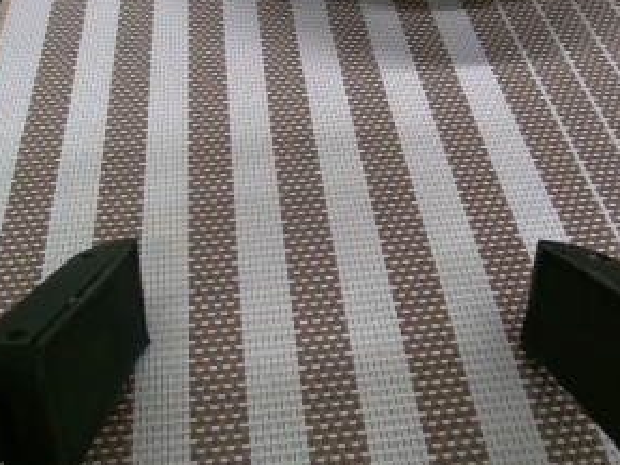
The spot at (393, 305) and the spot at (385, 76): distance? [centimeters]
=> 7.2
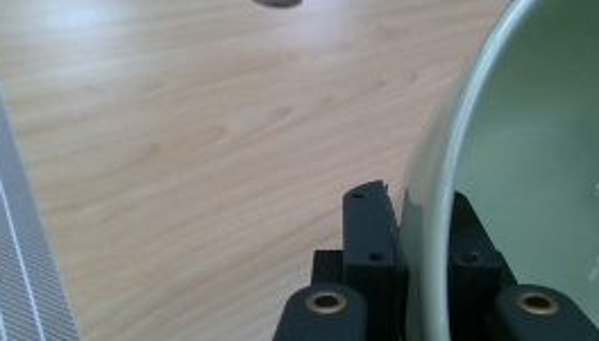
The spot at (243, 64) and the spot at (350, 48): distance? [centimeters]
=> 9.4
